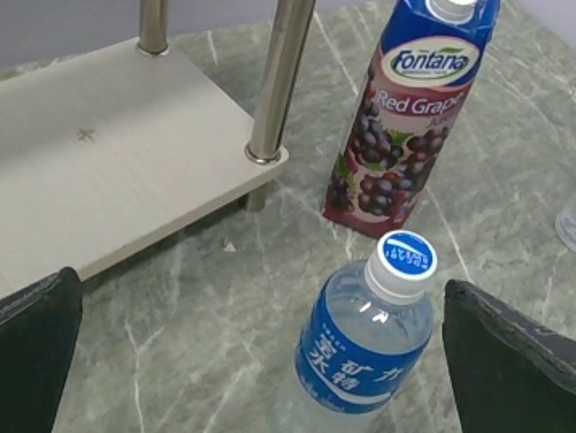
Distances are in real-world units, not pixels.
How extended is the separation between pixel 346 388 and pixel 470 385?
218 mm

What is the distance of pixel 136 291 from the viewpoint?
49.4cm

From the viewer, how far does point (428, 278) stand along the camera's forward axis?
291mm

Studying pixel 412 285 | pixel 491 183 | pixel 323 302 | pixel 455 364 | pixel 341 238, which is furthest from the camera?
pixel 491 183

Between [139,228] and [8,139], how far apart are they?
0.429 ft

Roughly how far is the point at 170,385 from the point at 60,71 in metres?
0.285

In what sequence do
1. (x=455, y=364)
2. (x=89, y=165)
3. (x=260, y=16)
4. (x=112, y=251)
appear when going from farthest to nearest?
1. (x=260, y=16)
2. (x=89, y=165)
3. (x=112, y=251)
4. (x=455, y=364)

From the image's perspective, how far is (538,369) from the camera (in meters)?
0.093

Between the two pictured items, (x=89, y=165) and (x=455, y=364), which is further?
(x=89, y=165)

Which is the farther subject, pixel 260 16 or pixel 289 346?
pixel 260 16

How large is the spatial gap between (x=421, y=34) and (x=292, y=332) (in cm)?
24.1

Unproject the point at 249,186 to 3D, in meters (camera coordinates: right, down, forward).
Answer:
(-0.031, -0.024, 0.510)

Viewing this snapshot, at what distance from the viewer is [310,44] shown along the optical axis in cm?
75.5

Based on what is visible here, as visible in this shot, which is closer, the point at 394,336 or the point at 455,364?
the point at 455,364

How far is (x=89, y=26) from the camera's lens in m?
0.653

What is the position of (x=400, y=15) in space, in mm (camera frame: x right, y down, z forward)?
(76, -135, 424)

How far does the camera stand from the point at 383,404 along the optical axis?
0.358 metres

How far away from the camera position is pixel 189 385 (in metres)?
0.453

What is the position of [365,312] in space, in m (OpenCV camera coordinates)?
(0.038, 0.047, 0.310)

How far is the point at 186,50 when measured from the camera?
701 mm

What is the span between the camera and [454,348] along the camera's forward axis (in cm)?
13.9

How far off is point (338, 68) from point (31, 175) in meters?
0.392

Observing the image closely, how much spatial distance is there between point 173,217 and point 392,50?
0.197m
